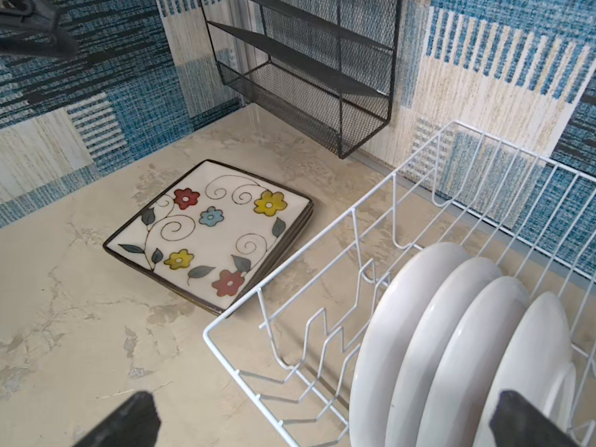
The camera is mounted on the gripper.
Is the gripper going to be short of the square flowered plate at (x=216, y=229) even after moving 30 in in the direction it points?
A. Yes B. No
B

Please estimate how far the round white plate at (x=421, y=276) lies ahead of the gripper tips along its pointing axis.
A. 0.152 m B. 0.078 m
A

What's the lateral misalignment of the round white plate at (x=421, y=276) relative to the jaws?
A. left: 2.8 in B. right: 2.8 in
B

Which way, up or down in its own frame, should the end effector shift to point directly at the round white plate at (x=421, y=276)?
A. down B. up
A

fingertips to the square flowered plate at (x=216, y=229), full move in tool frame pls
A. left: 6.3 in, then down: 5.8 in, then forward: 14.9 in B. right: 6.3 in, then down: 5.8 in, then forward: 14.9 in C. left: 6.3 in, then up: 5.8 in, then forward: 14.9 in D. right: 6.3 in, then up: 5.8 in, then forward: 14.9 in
A

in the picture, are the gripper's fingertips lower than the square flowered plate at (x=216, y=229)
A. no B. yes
B

